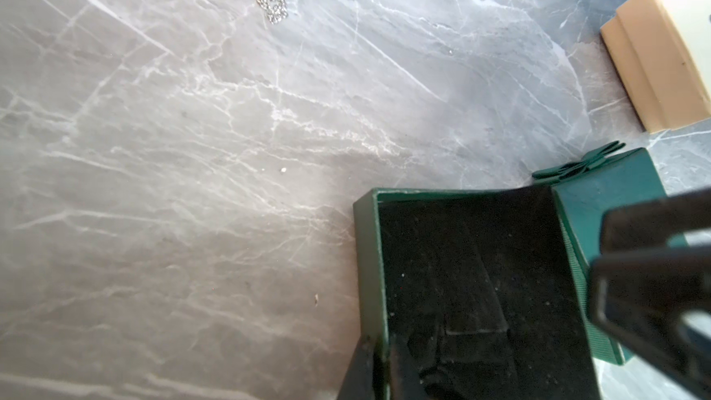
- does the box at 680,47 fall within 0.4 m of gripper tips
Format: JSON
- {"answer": true}
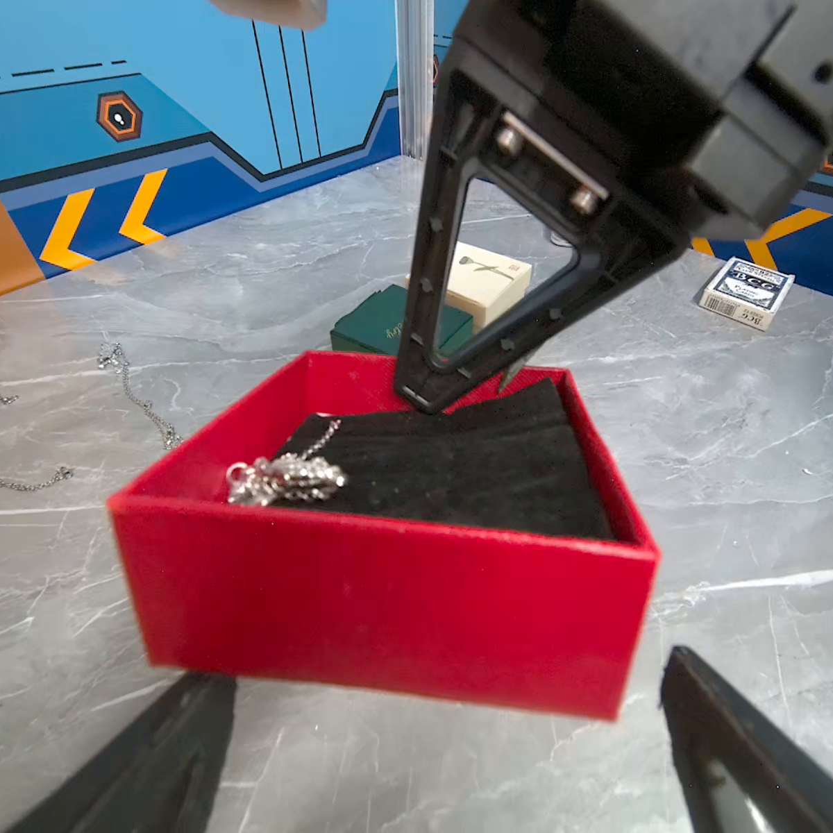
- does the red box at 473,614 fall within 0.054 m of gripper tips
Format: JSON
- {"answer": true}
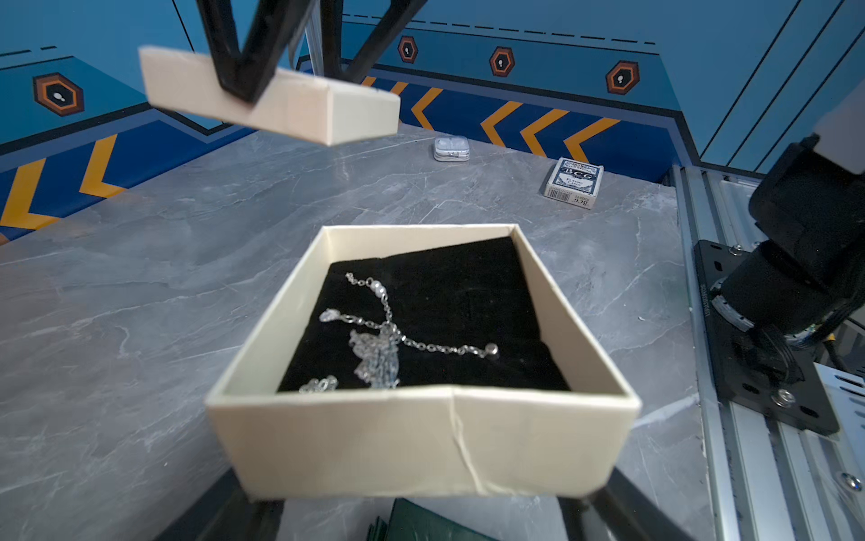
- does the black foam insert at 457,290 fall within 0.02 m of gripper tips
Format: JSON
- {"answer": false}
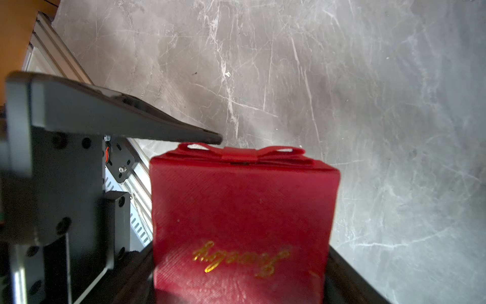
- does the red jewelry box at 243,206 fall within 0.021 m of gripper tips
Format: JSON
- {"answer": false}
